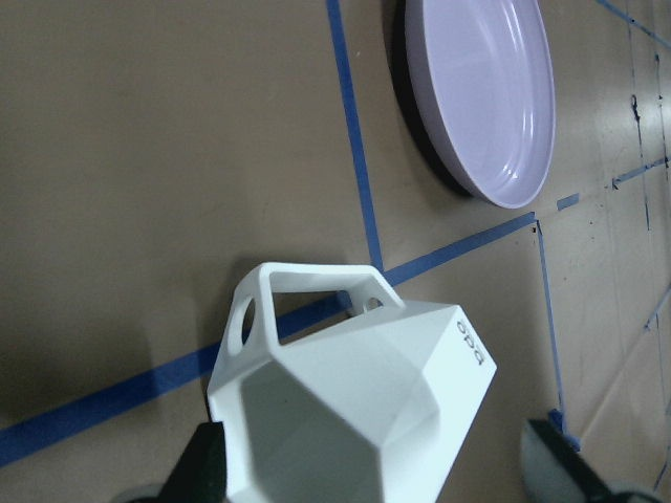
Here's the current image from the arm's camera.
1. Determine whether point (232, 310) is located at a distance greater than 10 cm from the camera. (yes/no)
Yes.
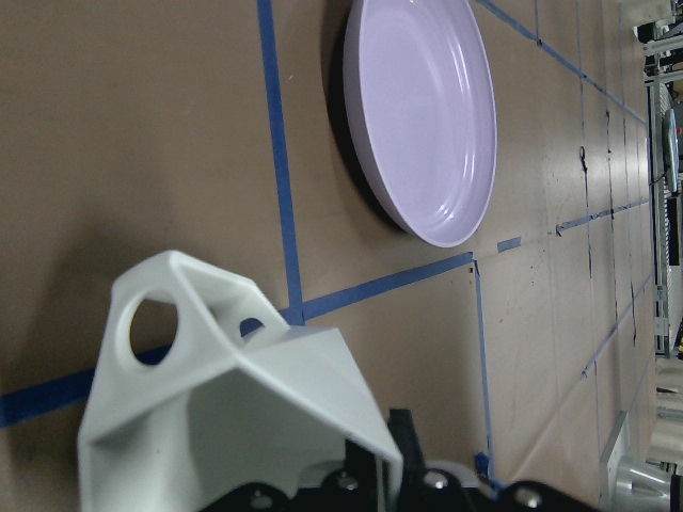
2. Determine whether point (136, 261) is located at a distance greater than 11 cm from the camera. (yes/no)
Yes.
